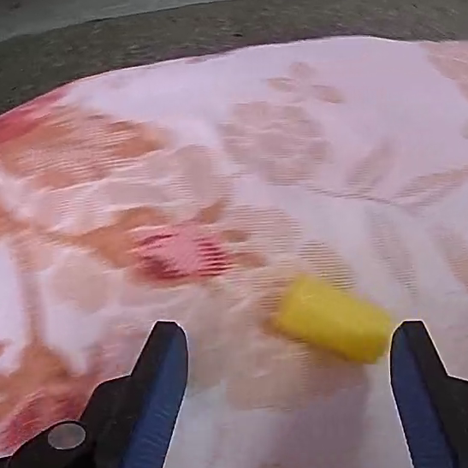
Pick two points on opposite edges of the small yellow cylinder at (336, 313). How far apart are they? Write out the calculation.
Real size ≈ 1.7 cm
Edge pixels: (322, 351), (345, 291)
Apparent size = sqrt((345 - 322)^2 + (351 - 291)^2) = 64 px
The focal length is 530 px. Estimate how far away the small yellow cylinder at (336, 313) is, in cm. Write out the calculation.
Depth = focal length * real size / apparent size = 530 * 1.7 / 64 = 14.1 cm
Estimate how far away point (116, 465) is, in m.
0.071
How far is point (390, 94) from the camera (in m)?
0.188
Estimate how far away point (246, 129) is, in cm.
16.7
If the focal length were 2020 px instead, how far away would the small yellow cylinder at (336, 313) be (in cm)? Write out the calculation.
Depth = focal length * real size / apparent size = 2020 * 1.7 / 64 = 53.7 cm
